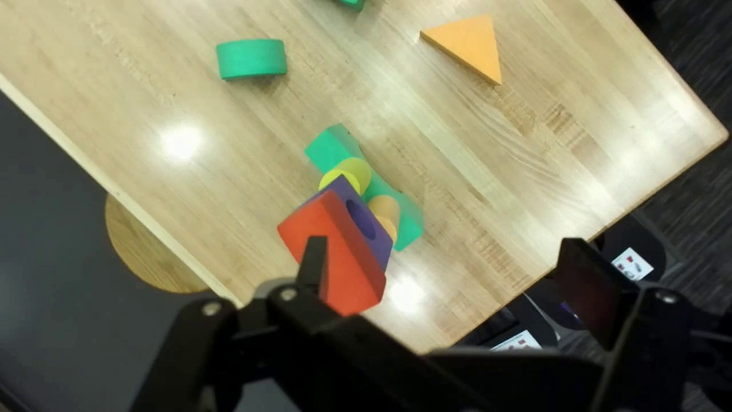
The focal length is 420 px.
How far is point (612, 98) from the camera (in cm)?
46.3
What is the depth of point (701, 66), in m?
1.248
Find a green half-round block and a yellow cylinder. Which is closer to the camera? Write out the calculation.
Green half-round block: pixel (251, 59), depth: about 46.6 cm
Yellow cylinder: pixel (355, 170), depth: about 39.1 cm
Depths: 39.1 < 46.6
Answer: yellow cylinder
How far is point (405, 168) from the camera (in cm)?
51.5
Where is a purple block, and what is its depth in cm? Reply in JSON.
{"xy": [382, 247], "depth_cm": 33.8}
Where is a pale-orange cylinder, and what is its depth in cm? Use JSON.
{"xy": [386, 210], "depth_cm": 39.7}
